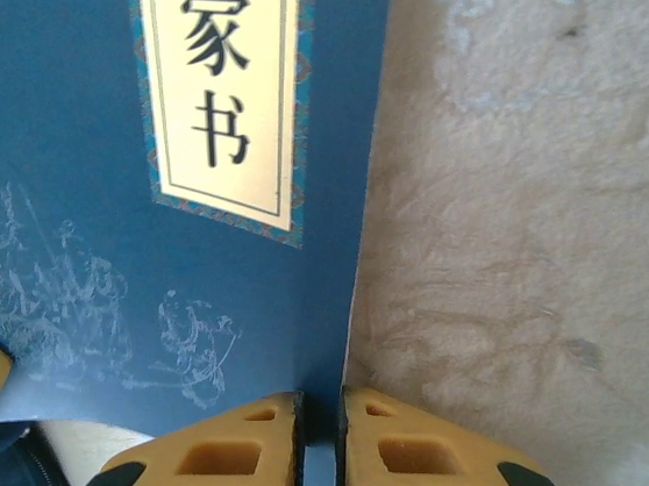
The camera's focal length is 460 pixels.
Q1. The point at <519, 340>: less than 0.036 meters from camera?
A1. no

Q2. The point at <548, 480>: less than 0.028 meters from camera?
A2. no

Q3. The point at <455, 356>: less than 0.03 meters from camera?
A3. no

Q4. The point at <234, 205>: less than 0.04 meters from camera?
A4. no

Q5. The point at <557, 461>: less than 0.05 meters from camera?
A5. no

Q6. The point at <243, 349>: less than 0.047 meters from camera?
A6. no

